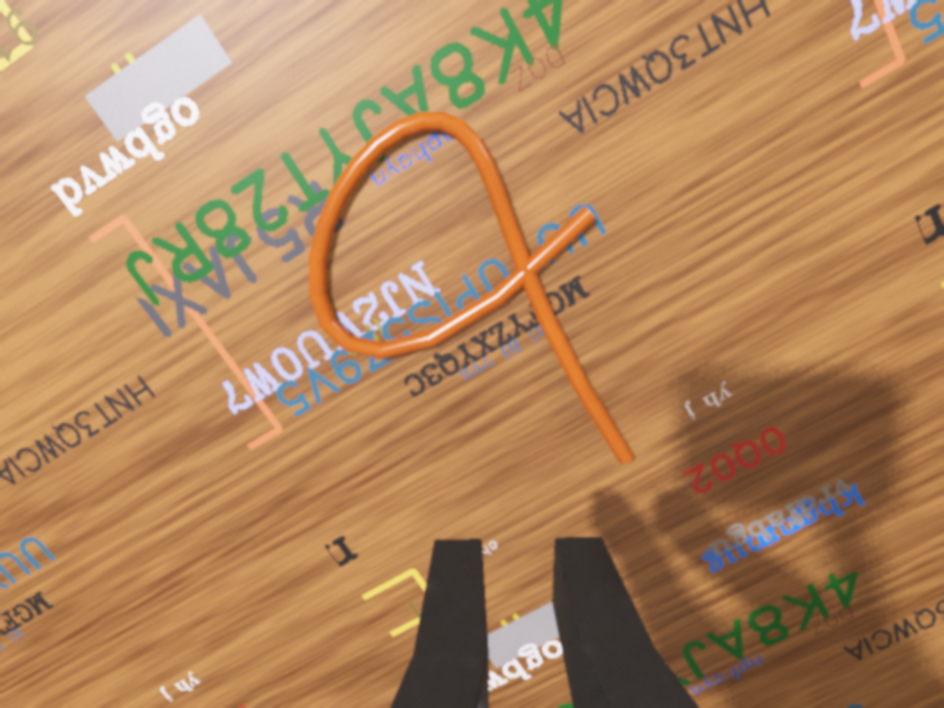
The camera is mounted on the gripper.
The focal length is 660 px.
Is the point at (785,676) located at the right of the gripper, in this picture?
Answer: yes
Whether the point at (129,47) is to the gripper's right.
Answer: no
What's the image-vertical offset of the point at (129,47) from the gripper's line in the wrist camera?
Answer: up 100 millimetres
What is the Euclidean distance from the gripper fingertips to the point at (198,531)?
Answer: 174 millimetres
